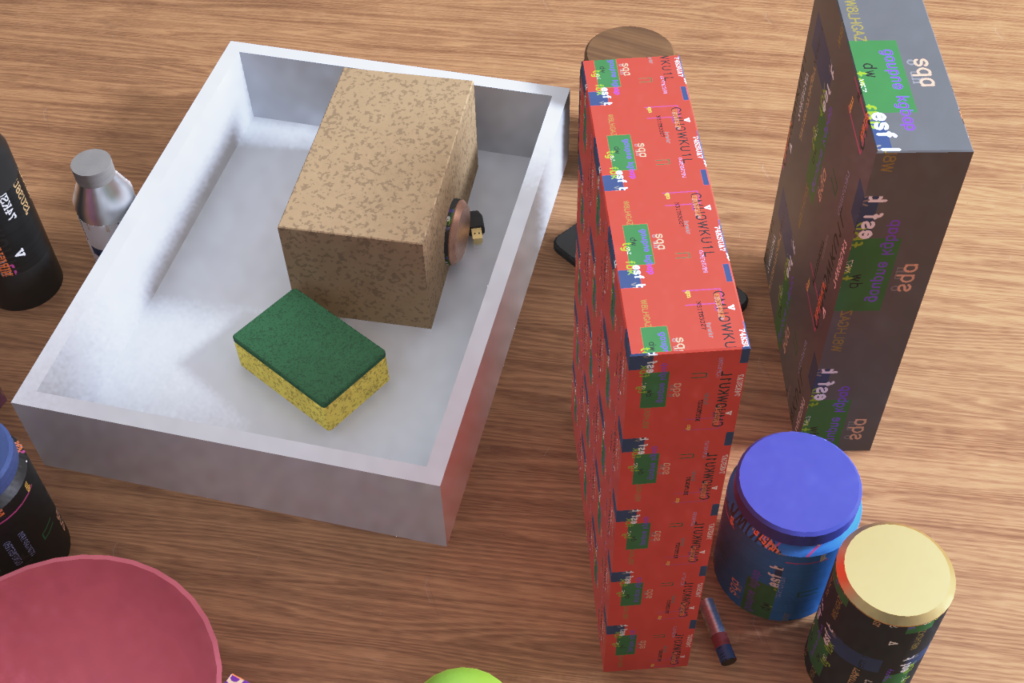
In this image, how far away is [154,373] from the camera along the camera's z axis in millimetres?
964

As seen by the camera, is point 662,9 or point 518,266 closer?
point 518,266

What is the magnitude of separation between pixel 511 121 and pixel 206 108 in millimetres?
254

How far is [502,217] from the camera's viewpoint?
106.2cm

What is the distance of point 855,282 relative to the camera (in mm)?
771

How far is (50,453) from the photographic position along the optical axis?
0.900 meters

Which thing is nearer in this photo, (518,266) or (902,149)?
(902,149)

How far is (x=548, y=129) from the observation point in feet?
3.356

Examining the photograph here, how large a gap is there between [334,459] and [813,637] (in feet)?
1.048

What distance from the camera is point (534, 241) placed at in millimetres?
1010

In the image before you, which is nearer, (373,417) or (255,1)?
(373,417)

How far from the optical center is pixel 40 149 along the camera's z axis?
3.712 ft

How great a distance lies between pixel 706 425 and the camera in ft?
1.983

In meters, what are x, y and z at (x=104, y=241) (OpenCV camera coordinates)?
(-0.316, -0.077, 0.989)

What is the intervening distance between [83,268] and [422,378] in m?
0.307

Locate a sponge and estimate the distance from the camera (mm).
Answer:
(312, 358), 925 mm

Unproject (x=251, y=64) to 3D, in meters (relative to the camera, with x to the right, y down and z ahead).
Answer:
(-0.225, -0.240, 1.102)

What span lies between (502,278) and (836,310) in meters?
0.247
